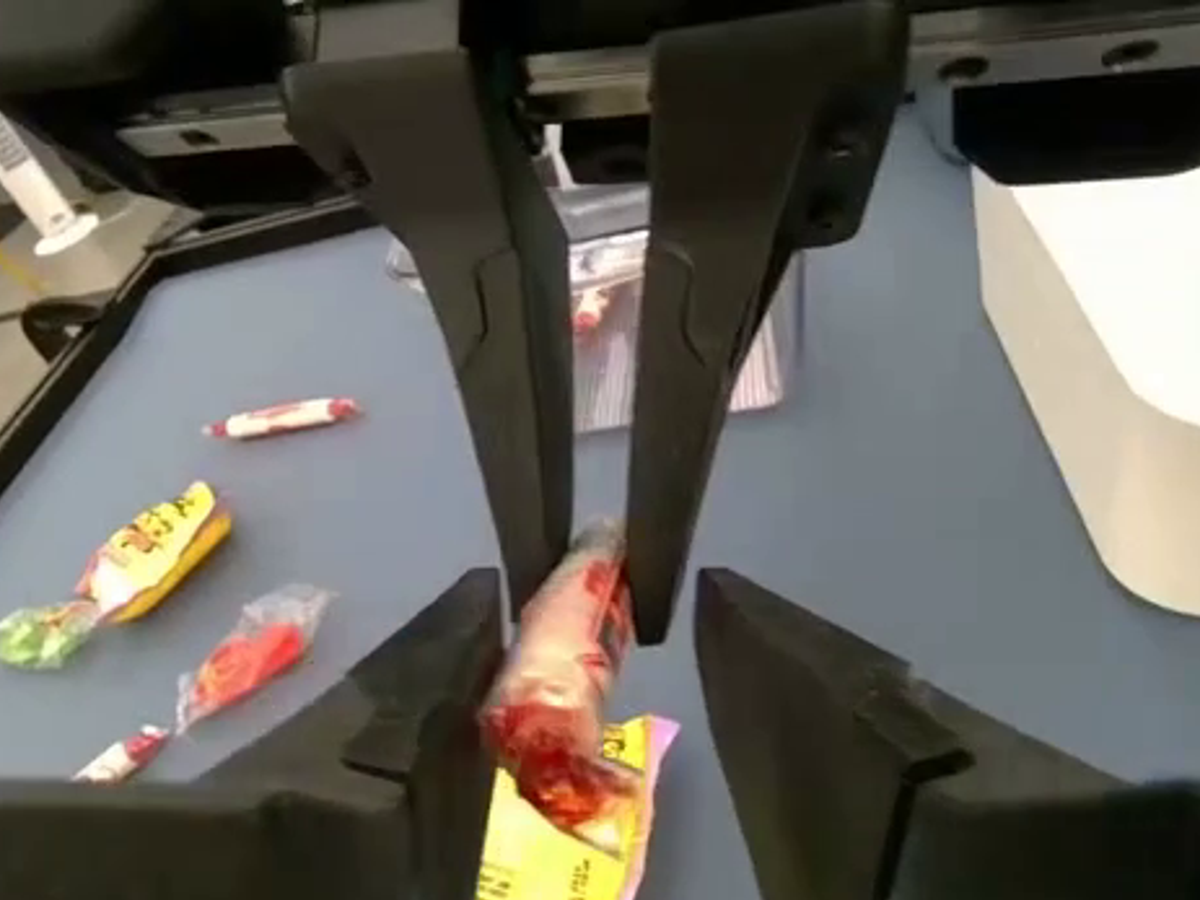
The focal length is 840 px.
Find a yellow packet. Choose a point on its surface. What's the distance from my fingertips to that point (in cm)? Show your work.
Where the fingertips would meet: pixel (605, 622), depth ≈ 11.0 cm
Yellow packet: pixel (154, 548), depth ≈ 38.4 cm
Ahead = object depth - fingertip depth = 38.4 - 11.0 = 27.4 cm
Right of the fingertips ≈ -18.2 cm
Down from the fingertips ≈ 1.5 cm
Distance = sqrt(ahead^2 + right^2 + down^2) = sqrt(27.4^2 + (-18.2)^2 + 1.5^2) = 32.9 cm
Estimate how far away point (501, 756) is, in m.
0.079
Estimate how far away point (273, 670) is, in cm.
32.7
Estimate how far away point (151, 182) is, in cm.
14.8
